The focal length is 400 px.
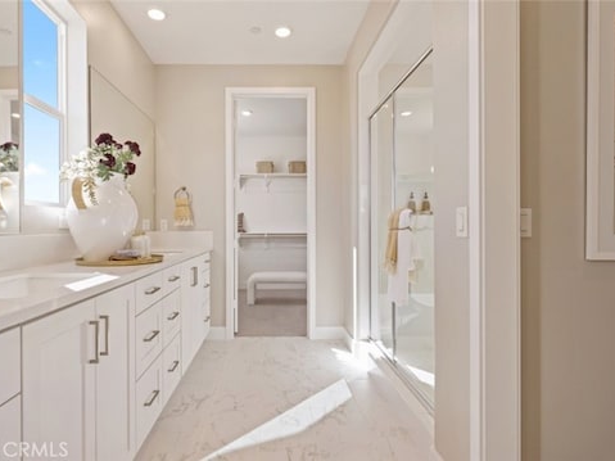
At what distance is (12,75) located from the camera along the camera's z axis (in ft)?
5.54

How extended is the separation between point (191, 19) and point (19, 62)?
4.82 ft

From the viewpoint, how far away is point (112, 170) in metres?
2.03

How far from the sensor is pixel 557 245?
151 cm

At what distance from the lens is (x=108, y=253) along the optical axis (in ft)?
6.53

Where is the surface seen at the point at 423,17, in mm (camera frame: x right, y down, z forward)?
(749, -1399, 2683)

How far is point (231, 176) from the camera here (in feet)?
12.0

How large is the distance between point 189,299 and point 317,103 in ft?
7.16

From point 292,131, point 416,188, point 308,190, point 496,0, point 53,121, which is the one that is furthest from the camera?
point 292,131

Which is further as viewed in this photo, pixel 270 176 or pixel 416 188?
pixel 270 176

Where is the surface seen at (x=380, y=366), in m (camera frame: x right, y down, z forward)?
(0.52, 0.99, 2.93)

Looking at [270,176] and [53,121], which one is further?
[270,176]

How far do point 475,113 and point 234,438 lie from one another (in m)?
1.83

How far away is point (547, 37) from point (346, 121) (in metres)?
2.19

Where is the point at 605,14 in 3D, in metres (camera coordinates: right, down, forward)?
(1.03, -0.75, 1.48)

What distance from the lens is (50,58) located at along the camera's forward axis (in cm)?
211

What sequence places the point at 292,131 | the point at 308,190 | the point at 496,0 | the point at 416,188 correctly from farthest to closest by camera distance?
the point at 292,131
the point at 308,190
the point at 416,188
the point at 496,0

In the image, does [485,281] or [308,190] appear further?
[308,190]

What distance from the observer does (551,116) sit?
1497 mm

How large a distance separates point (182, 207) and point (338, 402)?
214 cm

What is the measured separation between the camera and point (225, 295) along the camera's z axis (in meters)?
3.66

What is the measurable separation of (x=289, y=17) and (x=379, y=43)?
743 mm

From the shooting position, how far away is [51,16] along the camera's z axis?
6.90 ft
